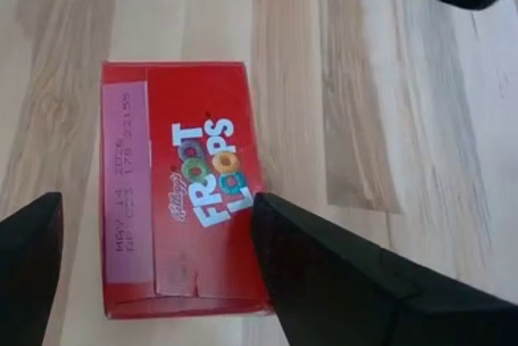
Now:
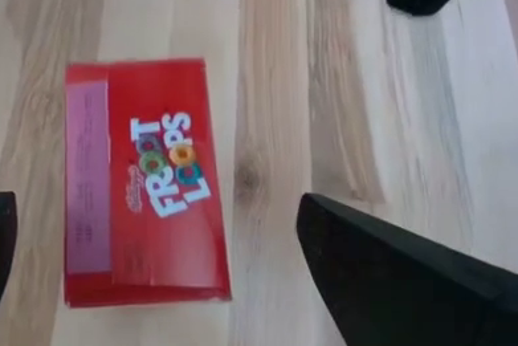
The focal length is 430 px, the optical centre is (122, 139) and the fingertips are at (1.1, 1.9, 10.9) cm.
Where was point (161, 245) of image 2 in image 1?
[205, 255]
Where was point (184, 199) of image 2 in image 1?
[228, 209]
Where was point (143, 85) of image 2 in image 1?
[184, 88]
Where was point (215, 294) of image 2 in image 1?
[262, 307]
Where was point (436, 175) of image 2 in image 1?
[453, 186]
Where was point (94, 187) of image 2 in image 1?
[135, 193]
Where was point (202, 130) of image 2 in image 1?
[245, 138]
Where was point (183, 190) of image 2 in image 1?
[226, 199]
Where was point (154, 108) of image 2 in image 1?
[196, 112]
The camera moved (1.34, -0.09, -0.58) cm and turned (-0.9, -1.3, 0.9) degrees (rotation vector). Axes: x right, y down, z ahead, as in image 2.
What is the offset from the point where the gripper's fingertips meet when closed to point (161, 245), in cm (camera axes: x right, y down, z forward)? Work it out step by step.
Same point in image 1: (205, 255)
Lens distortion: small
With the camera's turn undone = (205, 255) rotated by (0.9, 1.3, -0.9) degrees = (217, 247)
Shift in x = 217 - 161 = 56 px
Pixels from centre = 217 - 122 = 95 px
Depth = (focal length × move right - pixels from centre × move ahead) / shift = (430 × 1.34 - 95 × (-0.58)) / 56 = (576.2 - (-55.1)) / 56 = 631.3 / 56 = 11.3 cm
Right of the camera = (x - centre x) × depth / focal length = (161 - 122) × 11.3 / 430 = 1.0 cm
Down from the camera = (y - centre y) × depth / focal length = (245 - 139) × 11.3 / 430 = 2.8 cm
Offset = (right, down, depth) - fingertips = (1.0, 2.8, 11.3) - (1.1, 1.9, 10.9) = (-0.1, 0.9, 0.4) cm
Between the fingers? maybe
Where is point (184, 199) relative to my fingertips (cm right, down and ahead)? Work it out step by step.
Same point in image 1: (228, 209)
Lens distortion: small
With the camera's turn undone = (228, 209) rotated by (0.9, 1.3, -0.9) degrees = (239, 201)
Shift in x = 239 - 184 = 55 px
Pixels from centre = 239 - 122 = 117 px
Depth = (focal length × move right - pixels from centre × move ahead) / shift = (430 × 1.34 - 117 × (-0.58)) / 55 = (576.2 - (-67.86)) / 55 = 644.06 / 55 = 11.7 cm
Right of the camera = (x - centre x) × depth / focal length = (184 - 122) × 11.7 / 430 = 1.7 cm
Down from the camera = (y - centre y) × depth / focal length = (199 - 139) × 11.7 / 430 = 1.6 cm
Offset = (right, down, depth) - fingertips = (1.7, 1.6, 11.7) - (1.1, 1.9, 10.9) = (0.6, -0.3, 0.8) cm
Between the fingers? maybe
